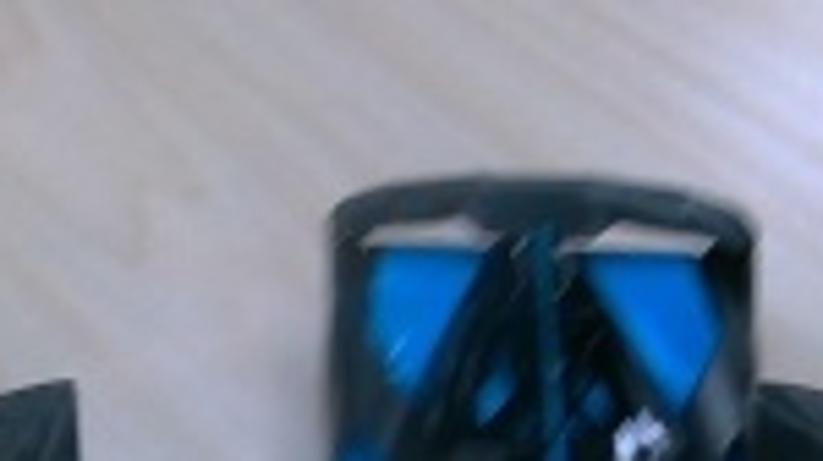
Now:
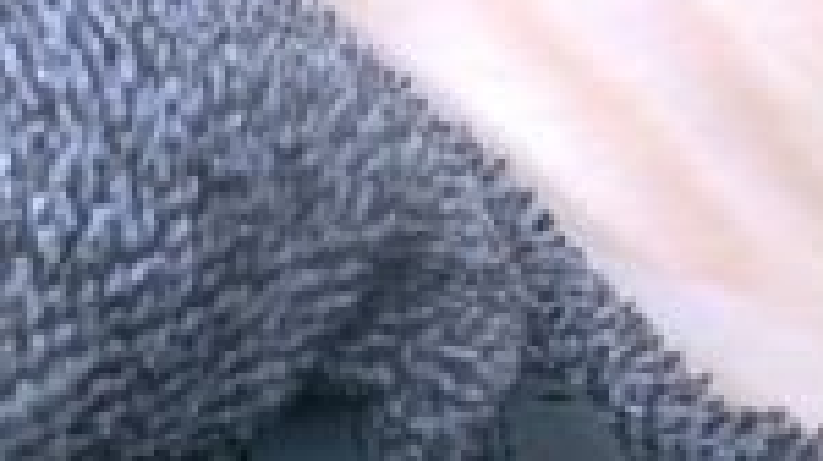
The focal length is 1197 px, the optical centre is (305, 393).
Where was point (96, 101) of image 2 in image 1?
out of view
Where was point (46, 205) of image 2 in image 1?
out of view
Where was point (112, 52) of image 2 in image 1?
out of view
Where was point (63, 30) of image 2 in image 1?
out of view
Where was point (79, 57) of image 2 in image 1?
out of view
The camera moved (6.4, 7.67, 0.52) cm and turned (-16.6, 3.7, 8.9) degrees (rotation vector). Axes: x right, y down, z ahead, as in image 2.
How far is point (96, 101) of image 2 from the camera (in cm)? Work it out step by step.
Match in image 1: out of view, so can't triangulate
Depth ≈ 8.9 cm
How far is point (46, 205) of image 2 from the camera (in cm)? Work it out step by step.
Match in image 1: out of view, so can't triangulate
Depth ≈ 8.5 cm
